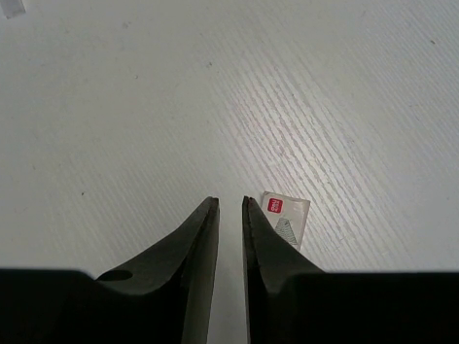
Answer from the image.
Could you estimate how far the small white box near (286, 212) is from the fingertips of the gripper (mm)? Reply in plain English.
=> The straight-line distance between the gripper tips and the small white box near (286, 212) is 96 mm.
